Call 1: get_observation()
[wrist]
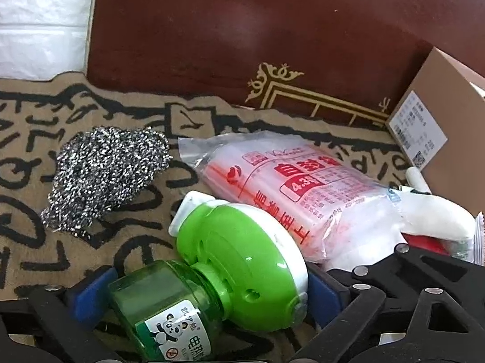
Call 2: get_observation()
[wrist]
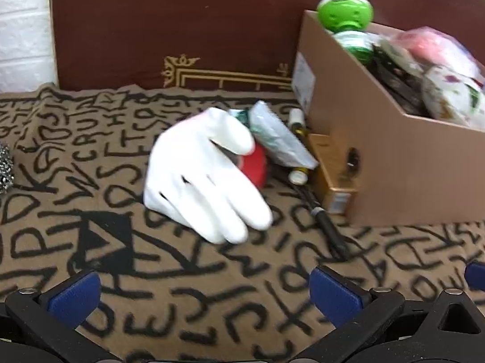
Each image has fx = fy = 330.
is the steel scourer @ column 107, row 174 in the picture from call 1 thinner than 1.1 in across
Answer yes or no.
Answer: no
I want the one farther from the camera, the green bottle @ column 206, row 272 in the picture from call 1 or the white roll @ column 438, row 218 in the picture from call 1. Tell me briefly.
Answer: The white roll, by depth.
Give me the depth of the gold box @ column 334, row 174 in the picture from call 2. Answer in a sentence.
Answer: It's roughly 11.0 in from the lens.
